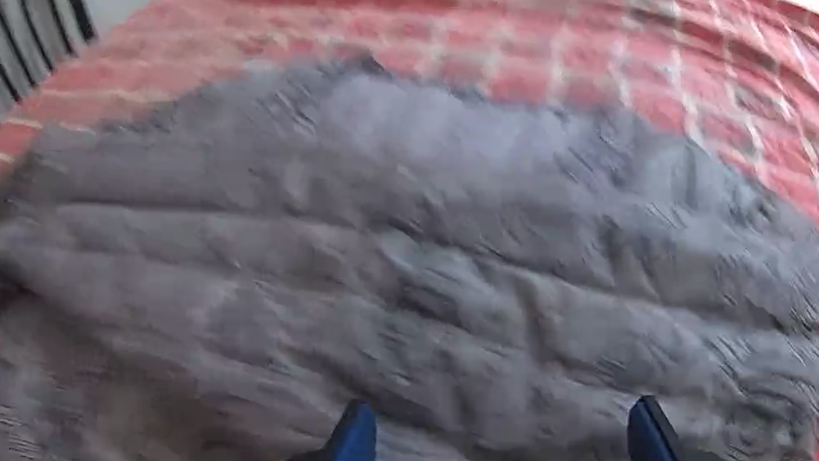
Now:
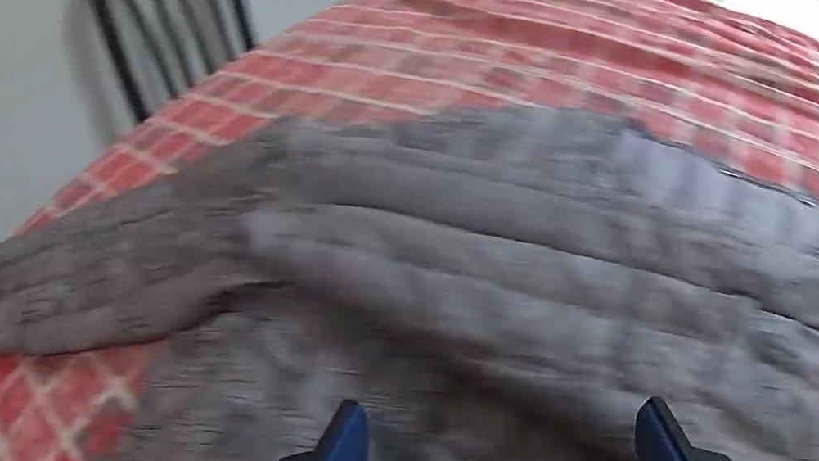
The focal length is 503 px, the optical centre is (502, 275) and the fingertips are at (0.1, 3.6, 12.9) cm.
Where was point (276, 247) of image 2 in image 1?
[3, 254]
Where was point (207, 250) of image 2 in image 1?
out of view
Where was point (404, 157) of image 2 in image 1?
[111, 144]
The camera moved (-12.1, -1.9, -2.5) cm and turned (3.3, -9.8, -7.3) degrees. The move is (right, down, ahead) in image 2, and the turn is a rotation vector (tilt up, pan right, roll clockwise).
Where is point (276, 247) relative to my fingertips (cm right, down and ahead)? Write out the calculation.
Match in image 1: (3, 254)
Lens distortion: too large to triangulate
Depth ≈ 24.7 cm
Right of the camera ≈ -12.0 cm
Down from the camera ≈ -1.5 cm
Offset = (right, down, depth) - fingertips = (-12.0, -1.5, 24.7) - (0.1, 3.6, 12.9) = (-12.1, -5.1, 11.8) cm
Between the fingers? no
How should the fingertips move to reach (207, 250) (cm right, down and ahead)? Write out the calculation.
Match in image 1: out of view, so can't triangulate
Depth ≈ 25.3 cm
Right of the camera ≈ -17.0 cm
Down from the camera ≈ -1.5 cm
Offset = (right, down, depth) - fingertips = (-17.0, -1.5, 25.3) - (0.1, 3.6, 12.9) = (-17.1, -5.1, 12.4) cm
Between the fingers? no
